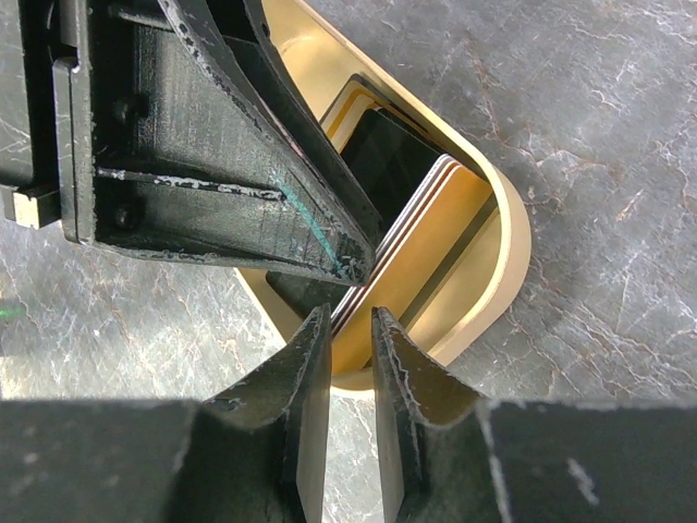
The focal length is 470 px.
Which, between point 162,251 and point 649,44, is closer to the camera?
point 162,251

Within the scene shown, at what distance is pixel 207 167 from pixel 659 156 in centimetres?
14.7

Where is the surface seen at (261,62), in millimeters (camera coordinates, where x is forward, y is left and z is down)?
(147, 27, -62)

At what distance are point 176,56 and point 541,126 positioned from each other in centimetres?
13.1

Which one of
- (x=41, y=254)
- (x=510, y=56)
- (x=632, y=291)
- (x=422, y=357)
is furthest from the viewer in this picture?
(x=41, y=254)

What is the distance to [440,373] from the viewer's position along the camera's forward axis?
0.297 feet

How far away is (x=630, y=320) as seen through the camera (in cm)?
15.7

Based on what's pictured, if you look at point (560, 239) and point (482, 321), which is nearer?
point (482, 321)

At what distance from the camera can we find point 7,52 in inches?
4.43

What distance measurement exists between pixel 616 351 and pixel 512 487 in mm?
154

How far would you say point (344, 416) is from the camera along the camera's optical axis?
0.217 metres

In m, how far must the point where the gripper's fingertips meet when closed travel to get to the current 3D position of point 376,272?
0.016

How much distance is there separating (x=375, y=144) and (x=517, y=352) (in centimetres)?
10.0

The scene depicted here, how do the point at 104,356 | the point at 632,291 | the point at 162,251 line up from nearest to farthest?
the point at 162,251
the point at 632,291
the point at 104,356

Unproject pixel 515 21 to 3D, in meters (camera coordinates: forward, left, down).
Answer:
(0.187, -0.067, -0.097)

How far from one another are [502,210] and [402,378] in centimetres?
7.4

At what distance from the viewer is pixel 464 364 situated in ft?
0.616

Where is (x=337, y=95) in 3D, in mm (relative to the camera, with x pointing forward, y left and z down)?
(228, 5, -80)

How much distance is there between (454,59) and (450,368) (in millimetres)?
131

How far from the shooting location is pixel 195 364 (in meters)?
0.277

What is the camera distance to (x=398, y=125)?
0.188m

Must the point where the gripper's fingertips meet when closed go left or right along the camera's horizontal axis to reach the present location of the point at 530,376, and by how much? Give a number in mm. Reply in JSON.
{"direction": "right", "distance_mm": 67}

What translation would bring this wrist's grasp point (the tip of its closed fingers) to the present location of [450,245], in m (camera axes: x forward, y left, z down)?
(0.011, -0.034, -0.023)

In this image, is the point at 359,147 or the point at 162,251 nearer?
the point at 162,251

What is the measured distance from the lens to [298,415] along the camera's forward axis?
6.6 cm

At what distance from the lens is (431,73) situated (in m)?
0.206

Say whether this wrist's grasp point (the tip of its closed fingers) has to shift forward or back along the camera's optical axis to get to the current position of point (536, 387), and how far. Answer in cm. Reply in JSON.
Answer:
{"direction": "forward", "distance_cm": 2.3}
